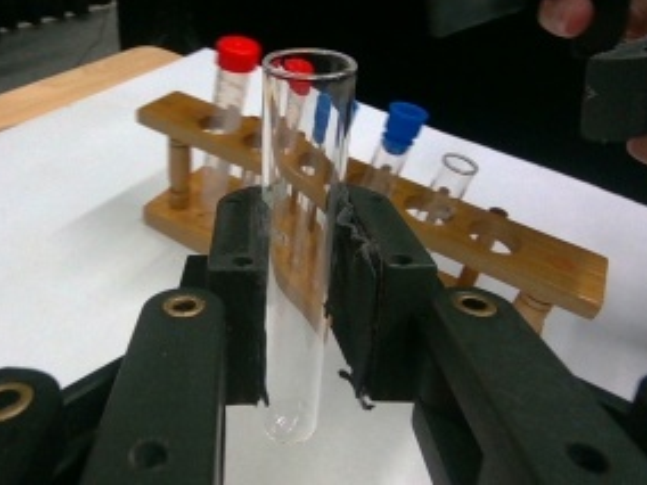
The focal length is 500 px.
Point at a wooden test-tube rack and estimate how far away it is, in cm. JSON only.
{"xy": [557, 274], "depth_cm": 20.1}
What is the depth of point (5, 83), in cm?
181.4
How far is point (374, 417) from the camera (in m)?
0.24
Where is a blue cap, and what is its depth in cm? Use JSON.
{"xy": [408, 114], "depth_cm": 21.7}
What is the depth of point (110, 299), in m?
0.28
